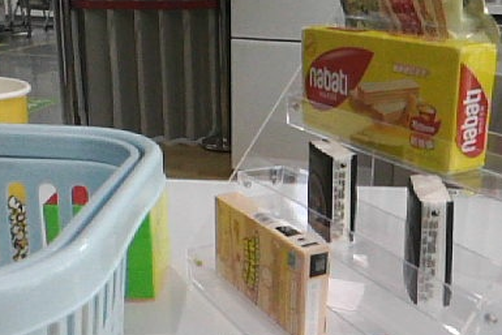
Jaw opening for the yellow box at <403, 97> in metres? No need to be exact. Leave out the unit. 0.09
